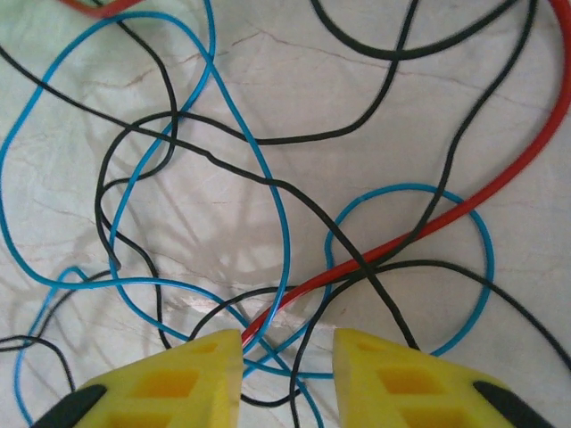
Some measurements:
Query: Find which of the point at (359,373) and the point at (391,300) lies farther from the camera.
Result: The point at (391,300)
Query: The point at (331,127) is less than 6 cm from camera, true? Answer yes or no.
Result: No
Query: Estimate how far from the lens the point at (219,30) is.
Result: 11 cm
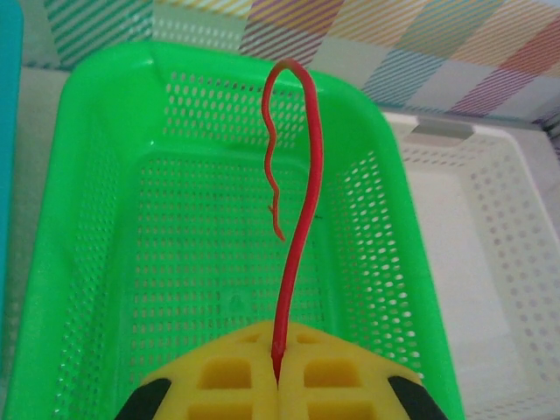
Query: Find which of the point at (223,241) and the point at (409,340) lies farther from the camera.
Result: The point at (223,241)
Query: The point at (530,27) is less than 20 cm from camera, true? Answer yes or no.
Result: No
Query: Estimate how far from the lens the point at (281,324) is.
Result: 8 cm
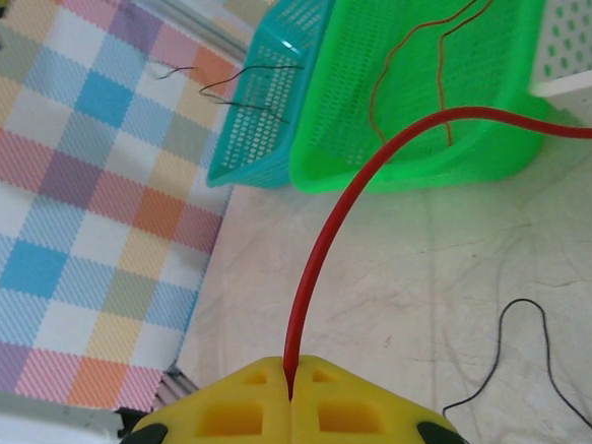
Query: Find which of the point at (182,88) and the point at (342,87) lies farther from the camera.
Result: The point at (182,88)
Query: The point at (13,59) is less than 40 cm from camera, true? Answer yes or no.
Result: No
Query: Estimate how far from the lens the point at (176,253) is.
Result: 84 cm
